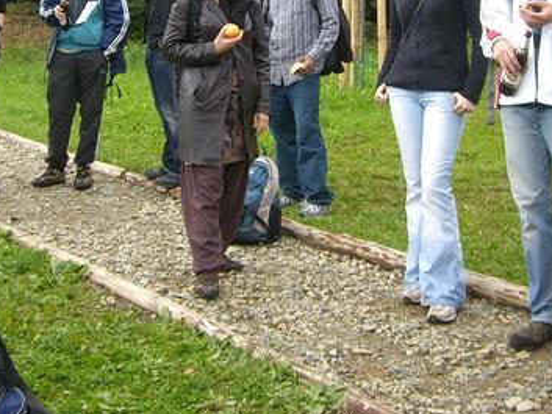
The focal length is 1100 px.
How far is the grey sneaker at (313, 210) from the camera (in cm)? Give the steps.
Opposite edges: (299, 209), (330, 210)
Actual span across the line of sight ≈ 18.6 cm
Apparent span = √((330 - 299)² + (210 - 209)²) = 31 px
Distance from the camera = focal length × actual span / apparent span = 1100 × 18.6 / 31 = 660.0 cm
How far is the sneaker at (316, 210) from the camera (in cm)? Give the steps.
Opposite edges: (299, 209), (330, 210)
Actual span across the line of sight ≈ 18.6 cm
Apparent span = √((330 - 299)² + (210 - 209)²) = 31 px
Distance from the camera = focal length × actual span / apparent span = 1100 × 18.6 / 31 = 660.0 cm
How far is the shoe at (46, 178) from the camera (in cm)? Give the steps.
Opposite edges: (31, 181), (65, 177)
Actual span across the line of sight ≈ 23.4 cm
Apparent span = √((65 - 31)² + (181 - 177)²) = 34 px
Distance from the camera = focal length × actual span / apparent span = 1100 × 23.4 / 34 = 757.1 cm
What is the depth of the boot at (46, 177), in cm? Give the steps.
Opposite edges: (31, 181), (65, 177)
Actual span across the line of sight ≈ 23.4 cm
Apparent span = √((65 - 31)² + (181 - 177)²) = 34 px
Distance from the camera = focal length × actual span / apparent span = 1100 × 23.4 / 34 = 757.1 cm
